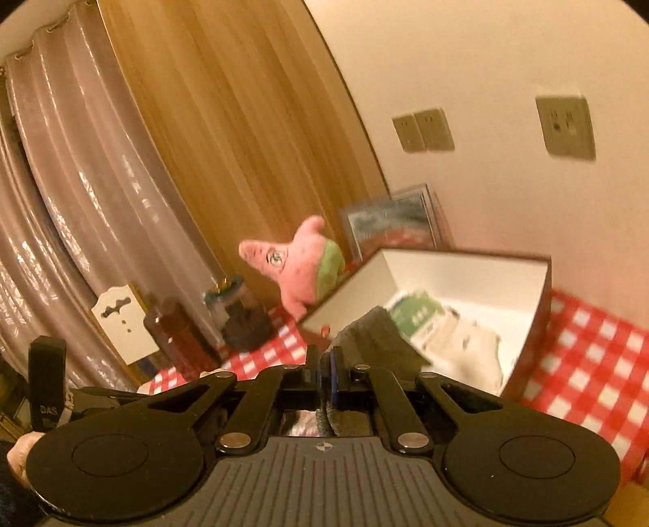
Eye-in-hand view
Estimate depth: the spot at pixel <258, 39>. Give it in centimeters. 56.7 cm
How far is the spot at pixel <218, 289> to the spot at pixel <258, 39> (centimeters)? 63.2 cm
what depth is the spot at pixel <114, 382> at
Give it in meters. 1.487 m
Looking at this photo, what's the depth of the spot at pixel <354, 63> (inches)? 23.7 in
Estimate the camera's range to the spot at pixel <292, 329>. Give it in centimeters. 69.5 cm
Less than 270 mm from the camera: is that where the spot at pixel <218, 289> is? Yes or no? no
